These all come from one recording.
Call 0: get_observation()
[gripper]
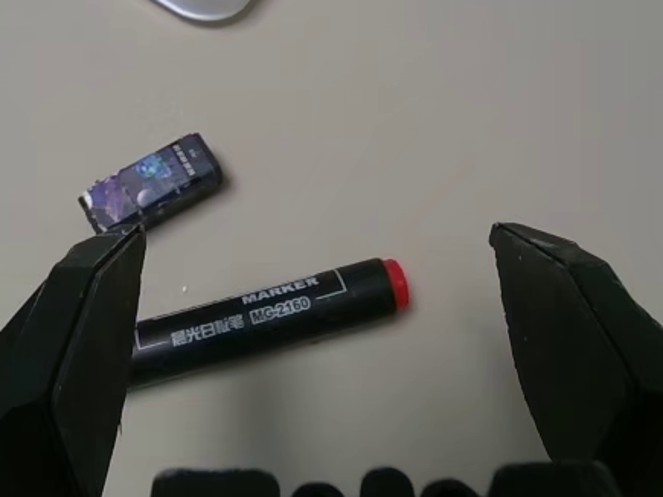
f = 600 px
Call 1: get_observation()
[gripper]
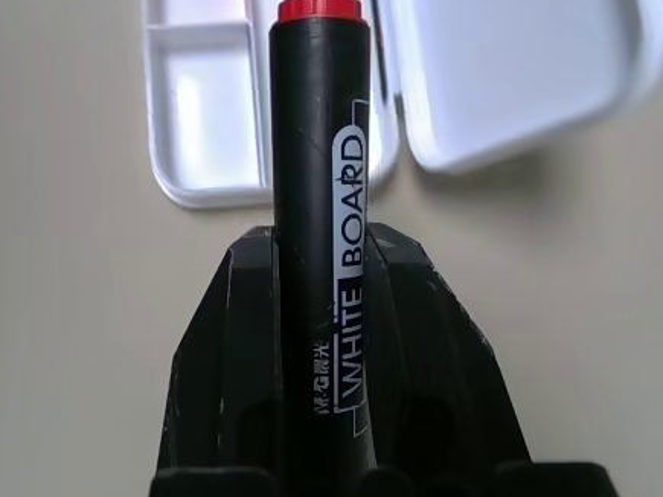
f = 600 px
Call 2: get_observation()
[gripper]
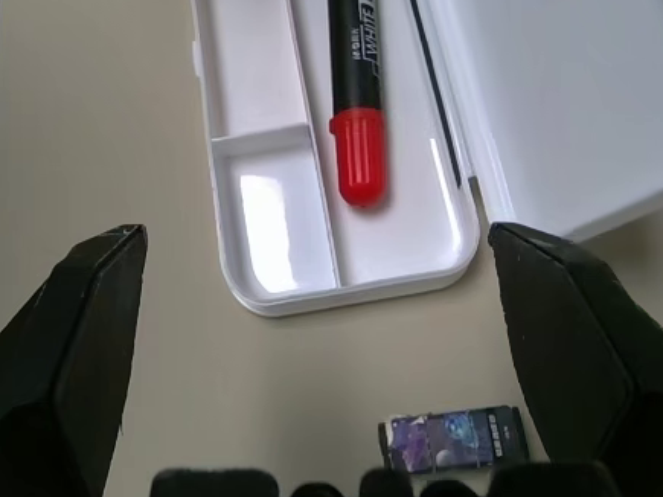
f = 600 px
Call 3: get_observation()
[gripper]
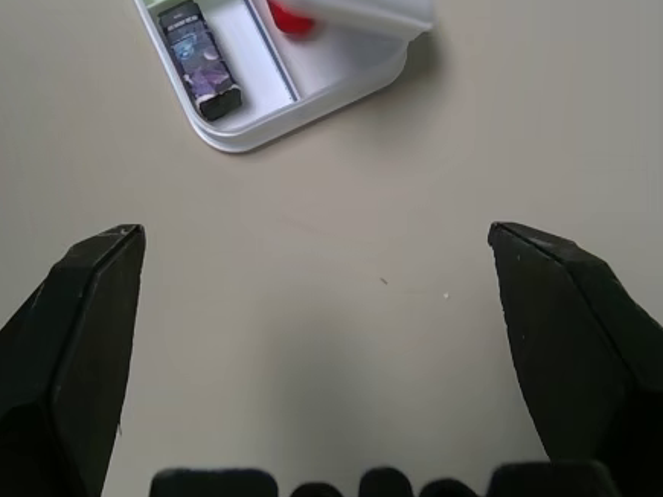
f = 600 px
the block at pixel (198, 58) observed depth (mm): 207
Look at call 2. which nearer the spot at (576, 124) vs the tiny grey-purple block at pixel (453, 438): spot at (576, 124)
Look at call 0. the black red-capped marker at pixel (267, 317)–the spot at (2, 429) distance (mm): 102
